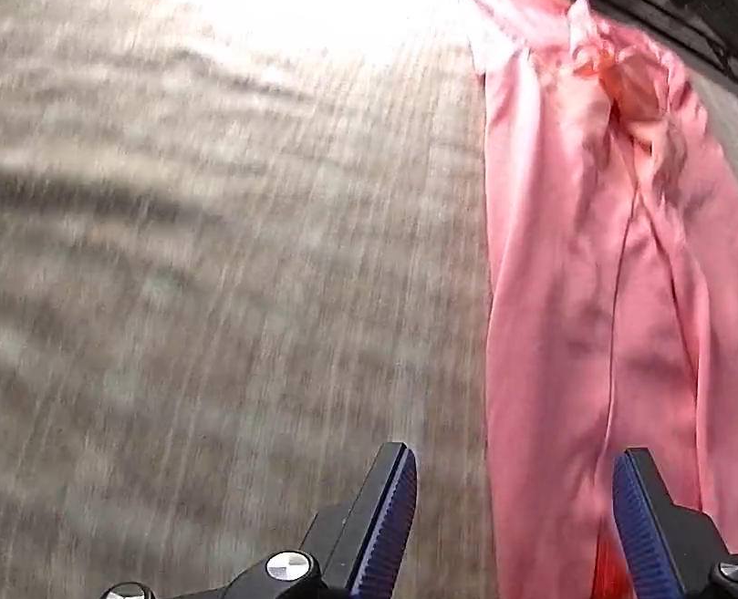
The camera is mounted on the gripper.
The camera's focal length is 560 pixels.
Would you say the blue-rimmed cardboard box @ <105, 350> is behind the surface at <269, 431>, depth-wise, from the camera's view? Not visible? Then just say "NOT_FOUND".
NOT_FOUND
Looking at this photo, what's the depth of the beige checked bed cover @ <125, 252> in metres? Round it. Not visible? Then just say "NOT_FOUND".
~0.19 m.
